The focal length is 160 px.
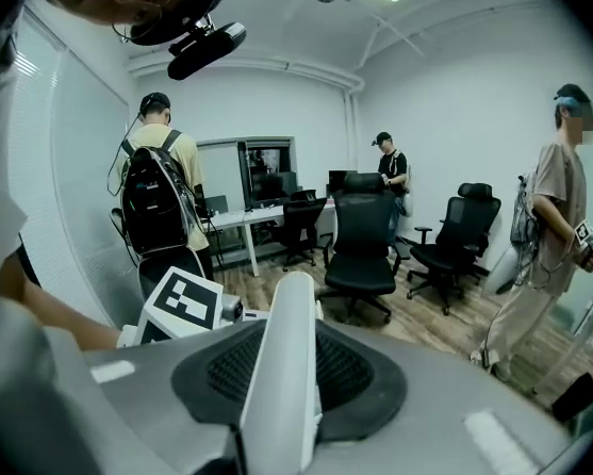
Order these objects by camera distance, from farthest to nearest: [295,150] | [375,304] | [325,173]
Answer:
[325,173], [295,150], [375,304]

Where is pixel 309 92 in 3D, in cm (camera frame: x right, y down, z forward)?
(23.2, -241.6, 216.8)

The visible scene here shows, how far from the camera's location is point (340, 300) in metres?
1.475

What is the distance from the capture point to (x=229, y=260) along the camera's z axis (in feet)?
7.843

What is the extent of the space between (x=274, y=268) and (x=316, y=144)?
212.0 centimetres

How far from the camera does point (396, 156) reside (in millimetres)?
1932

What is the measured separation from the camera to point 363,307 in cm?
136.5

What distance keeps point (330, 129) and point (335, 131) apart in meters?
0.120

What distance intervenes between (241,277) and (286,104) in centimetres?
263.9

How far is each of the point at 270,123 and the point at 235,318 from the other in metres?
2.663

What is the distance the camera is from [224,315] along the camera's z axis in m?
0.152

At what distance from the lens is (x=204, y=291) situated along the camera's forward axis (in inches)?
5.99

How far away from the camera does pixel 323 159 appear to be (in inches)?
102.94

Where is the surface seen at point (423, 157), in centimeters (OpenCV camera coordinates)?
(187.1, -119.1, 191.1)

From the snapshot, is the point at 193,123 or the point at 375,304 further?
the point at 193,123

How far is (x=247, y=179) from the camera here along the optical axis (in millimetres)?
2359

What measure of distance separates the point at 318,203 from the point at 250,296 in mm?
1237

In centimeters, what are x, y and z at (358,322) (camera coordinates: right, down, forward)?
(52.2, 70.5, 121.6)

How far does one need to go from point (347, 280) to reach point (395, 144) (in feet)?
8.242

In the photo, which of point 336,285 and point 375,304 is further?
point 375,304

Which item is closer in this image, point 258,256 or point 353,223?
point 353,223

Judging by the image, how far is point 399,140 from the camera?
2.144 m

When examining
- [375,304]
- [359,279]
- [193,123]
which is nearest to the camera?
[359,279]
